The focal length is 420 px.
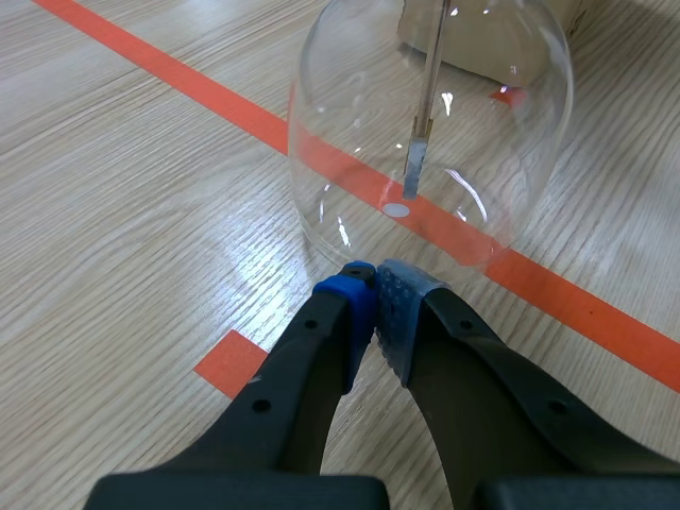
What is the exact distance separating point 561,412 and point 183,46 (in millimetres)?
288

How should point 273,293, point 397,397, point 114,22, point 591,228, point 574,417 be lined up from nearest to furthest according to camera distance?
1. point 574,417
2. point 397,397
3. point 273,293
4. point 591,228
5. point 114,22

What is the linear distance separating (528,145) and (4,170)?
26.1 cm

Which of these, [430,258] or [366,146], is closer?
[430,258]

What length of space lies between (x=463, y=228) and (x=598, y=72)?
0.560 ft

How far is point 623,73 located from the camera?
0.855 ft

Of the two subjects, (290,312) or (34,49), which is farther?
(34,49)

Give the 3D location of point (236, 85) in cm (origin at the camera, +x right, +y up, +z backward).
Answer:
(-6.2, 10.3, -24.1)

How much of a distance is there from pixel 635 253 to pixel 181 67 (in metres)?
0.262

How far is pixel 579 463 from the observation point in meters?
0.067

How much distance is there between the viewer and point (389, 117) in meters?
0.225

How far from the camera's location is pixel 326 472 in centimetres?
12.7

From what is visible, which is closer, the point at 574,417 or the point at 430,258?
the point at 574,417

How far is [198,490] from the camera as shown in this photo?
0.051 meters

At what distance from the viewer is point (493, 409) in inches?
3.58

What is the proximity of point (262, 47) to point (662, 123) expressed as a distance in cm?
24.1

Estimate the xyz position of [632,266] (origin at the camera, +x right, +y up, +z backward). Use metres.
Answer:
(0.122, -0.001, -0.175)

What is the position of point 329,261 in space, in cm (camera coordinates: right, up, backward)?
(-0.6, 0.1, -17.2)

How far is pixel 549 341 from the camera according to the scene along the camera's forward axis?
15.4 centimetres

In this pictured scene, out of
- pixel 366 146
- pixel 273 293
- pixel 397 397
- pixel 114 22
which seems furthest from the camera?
pixel 114 22

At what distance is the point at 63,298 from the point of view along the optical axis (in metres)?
0.159

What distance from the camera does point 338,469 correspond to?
0.129 metres

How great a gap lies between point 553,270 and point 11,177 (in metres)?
0.249
